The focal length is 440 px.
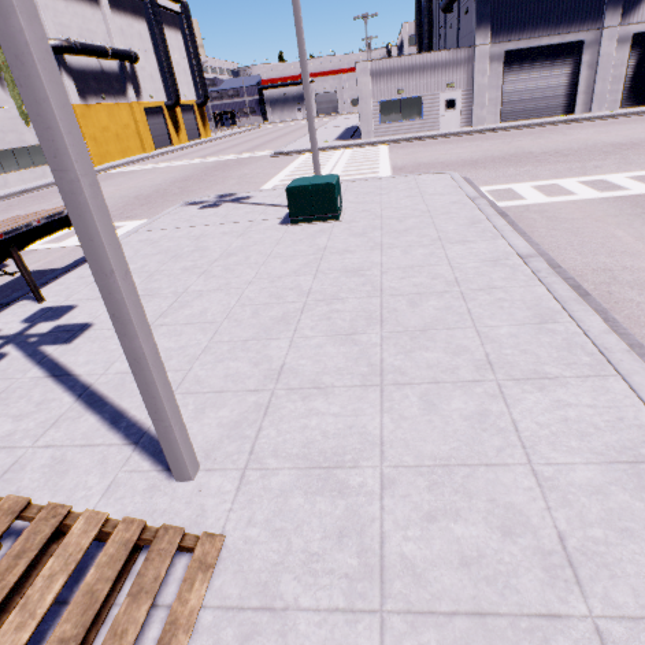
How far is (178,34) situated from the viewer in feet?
199

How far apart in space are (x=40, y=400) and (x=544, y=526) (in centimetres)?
576

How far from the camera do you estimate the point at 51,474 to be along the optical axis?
4.31 m

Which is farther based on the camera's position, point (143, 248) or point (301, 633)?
point (143, 248)

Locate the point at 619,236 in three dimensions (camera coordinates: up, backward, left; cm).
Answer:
(178, -896, -618)

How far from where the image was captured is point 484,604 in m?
2.64

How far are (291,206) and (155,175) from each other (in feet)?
72.6

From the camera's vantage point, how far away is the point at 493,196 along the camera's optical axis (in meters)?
13.4

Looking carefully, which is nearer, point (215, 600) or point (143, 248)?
point (215, 600)

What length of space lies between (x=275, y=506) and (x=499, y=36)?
115 ft

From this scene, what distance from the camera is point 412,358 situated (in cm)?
532

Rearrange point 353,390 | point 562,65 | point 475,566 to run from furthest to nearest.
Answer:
point 562,65
point 353,390
point 475,566

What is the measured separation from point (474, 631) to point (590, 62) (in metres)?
37.3

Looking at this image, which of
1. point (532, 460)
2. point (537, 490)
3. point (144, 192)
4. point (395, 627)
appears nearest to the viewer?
point (395, 627)

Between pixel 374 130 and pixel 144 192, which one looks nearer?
pixel 144 192

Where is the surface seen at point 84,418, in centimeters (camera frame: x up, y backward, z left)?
(-112, -511, 274)

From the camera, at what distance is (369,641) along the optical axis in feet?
8.36

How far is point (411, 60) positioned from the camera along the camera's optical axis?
30.7 metres

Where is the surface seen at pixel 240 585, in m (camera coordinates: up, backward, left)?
(-1.83, -2.99, 0.57)

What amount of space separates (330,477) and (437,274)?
4.84 m

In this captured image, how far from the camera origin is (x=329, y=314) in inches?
265

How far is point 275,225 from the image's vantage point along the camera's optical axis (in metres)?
12.4

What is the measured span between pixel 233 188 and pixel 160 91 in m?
42.5
